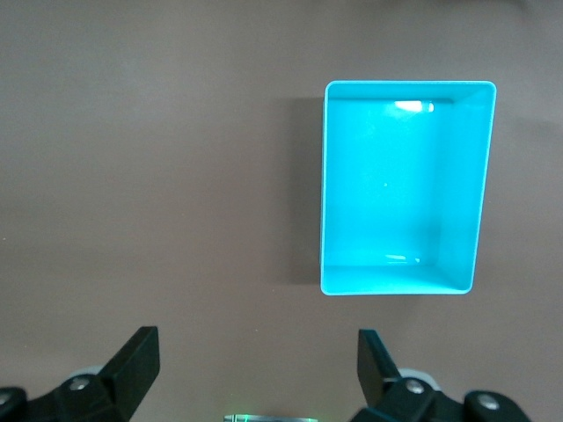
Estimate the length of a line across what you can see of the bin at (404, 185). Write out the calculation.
Real size ≈ 25.3 cm
Edges: (322, 186), (485, 189)
Size in the image = √((485 − 322)² + (189 − 186)²) = 163 px
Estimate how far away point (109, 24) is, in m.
0.549
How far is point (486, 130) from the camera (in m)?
0.493
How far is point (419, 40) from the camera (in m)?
0.555
